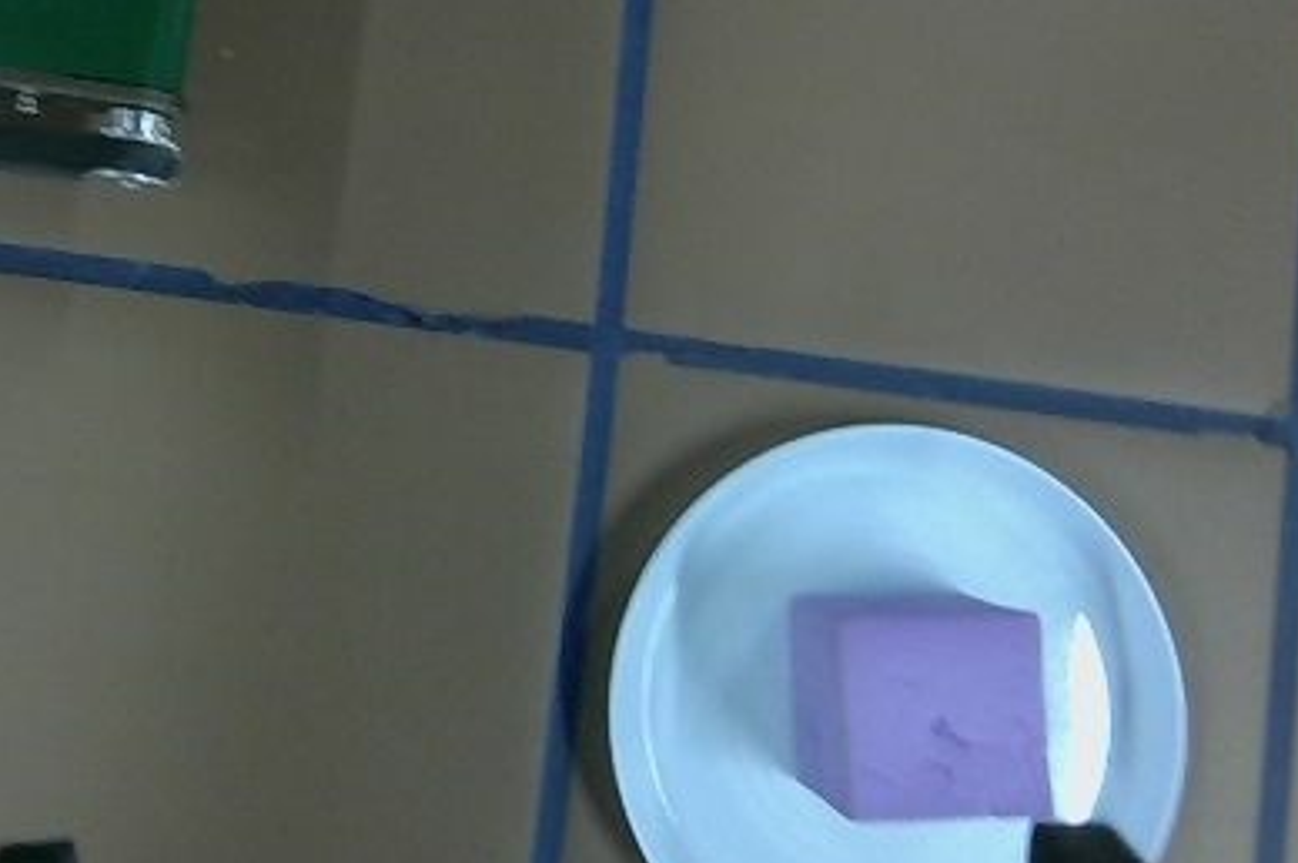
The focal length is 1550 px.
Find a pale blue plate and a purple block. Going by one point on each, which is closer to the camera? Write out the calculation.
Pale blue plate: at (724, 847), depth: about 51.0 cm
Purple block: at (921, 720), depth: about 45.6 cm
Comparison: 45.6 < 51.0
Closer to the camera: purple block
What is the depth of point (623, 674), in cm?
50.7
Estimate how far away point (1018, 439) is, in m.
0.527
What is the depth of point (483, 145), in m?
0.531
